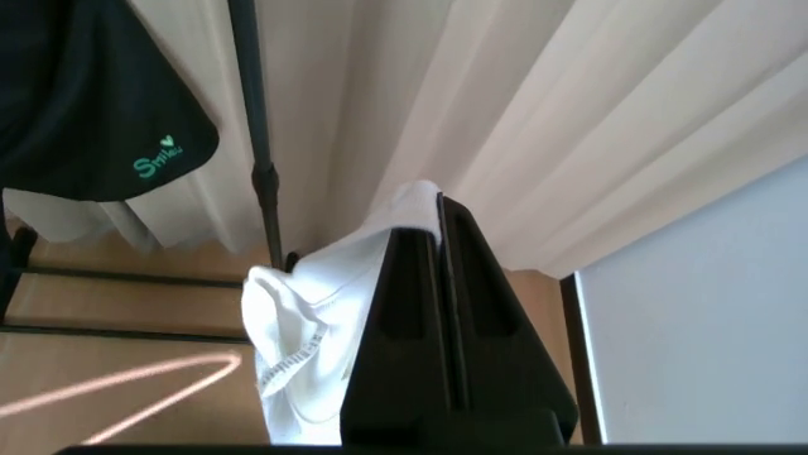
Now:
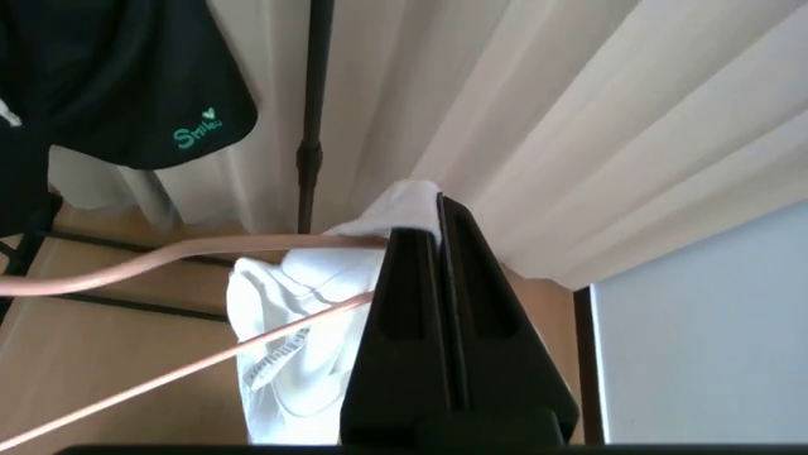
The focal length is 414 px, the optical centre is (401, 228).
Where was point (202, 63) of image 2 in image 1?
[152, 93]
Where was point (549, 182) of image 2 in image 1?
[520, 178]
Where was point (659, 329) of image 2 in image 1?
[643, 312]
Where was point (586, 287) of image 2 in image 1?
[571, 274]
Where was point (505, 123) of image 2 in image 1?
[467, 125]
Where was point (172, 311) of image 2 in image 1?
[157, 337]
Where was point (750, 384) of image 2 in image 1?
[731, 361]
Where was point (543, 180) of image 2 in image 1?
[513, 176]
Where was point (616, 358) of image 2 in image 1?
[605, 344]
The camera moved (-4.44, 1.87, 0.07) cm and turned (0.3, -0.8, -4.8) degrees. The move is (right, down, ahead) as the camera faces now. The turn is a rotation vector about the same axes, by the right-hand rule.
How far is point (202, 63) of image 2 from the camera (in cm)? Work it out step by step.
In image 1: (152, 93)
Lens distortion: small
Corrected for the turn = (152, 93) rotated by (-0.3, 0.8, 4.8) degrees = (172, 77)
Disparity in x = 172 - 202 = -30 px
Pixels from centre = 172 - 401 = -229 px
Depth = (focal length · move right - pixels from centre · move ahead) / disparity = (414 · (-4.44) - (-229) · 0.07) / (-30) = (-1838.16 - (-16.03)) / (-30) = -1822.13 / (-30) = 60.7 cm
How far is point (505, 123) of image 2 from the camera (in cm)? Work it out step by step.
In image 1: (467, 125)
Lens distortion: small
Corrected for the turn = (467, 125) rotated by (-0.3, 0.8, 4.8) degrees = (481, 133)
Disparity in x = 481 - 505 = -24 px
Pixels from centre = 481 - 401 = 80 px
Depth = (focal length · move right - pixels from centre · move ahead) / disparity = (414 · (-4.44) - 80 · 0.07) / (-24) = (-1838.16 - 5.6) / (-24) = -1843.76 / (-24) = 76.8 cm
